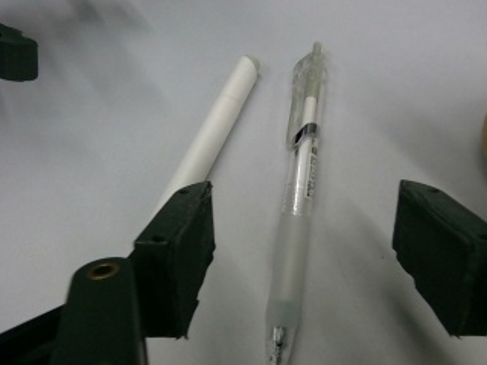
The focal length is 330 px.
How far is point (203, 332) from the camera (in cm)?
11.7
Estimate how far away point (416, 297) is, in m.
0.113
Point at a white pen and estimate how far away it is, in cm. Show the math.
Location: (291, 248)
Edges: (283, 202), (310, 205)
Span in the image = sqrt((310 - 283)**2 + (205 - 202)**2) = 27 px
Physical span ~ 1.1 cm
Distance = focal length * physical span / span in the image = 330 * 1.1 / 27 = 13.4 cm
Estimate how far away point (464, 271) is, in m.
0.067
